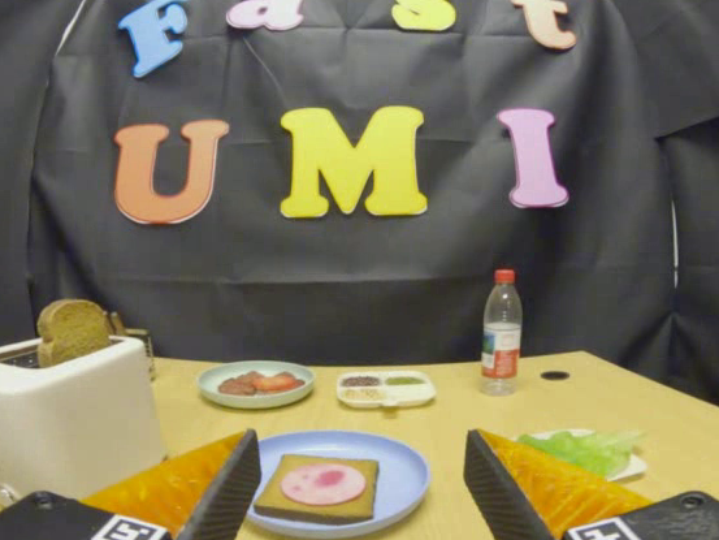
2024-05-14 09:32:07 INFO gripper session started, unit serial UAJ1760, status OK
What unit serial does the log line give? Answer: The unit serial in the log line is UAJ1760.
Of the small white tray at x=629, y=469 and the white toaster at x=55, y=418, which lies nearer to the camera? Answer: The white toaster
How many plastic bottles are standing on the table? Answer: There is one plastic bottle on the table.
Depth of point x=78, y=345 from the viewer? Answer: 30.5cm
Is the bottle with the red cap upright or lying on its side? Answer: The bottle is standing upright.
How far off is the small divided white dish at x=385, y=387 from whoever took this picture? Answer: 68.7cm
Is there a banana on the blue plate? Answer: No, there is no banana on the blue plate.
